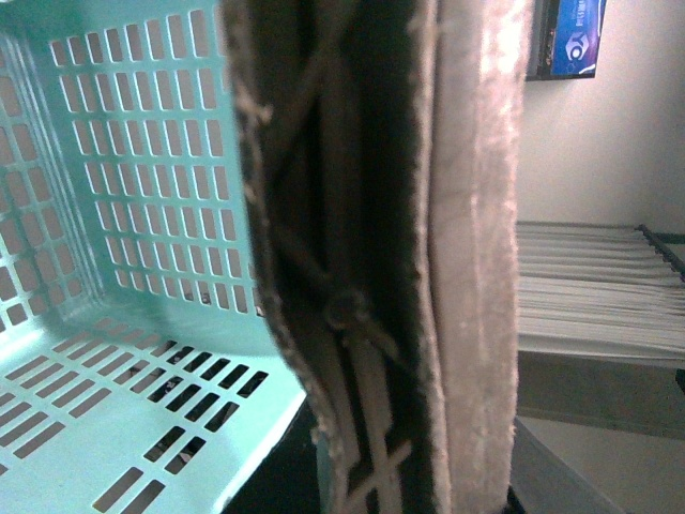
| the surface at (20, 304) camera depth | 11.8in |
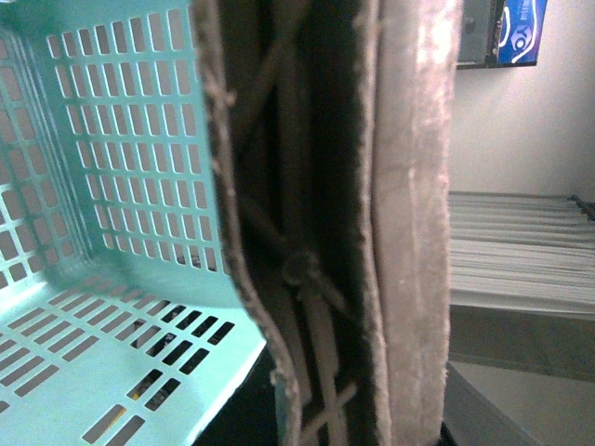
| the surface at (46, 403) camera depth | 8.6in |
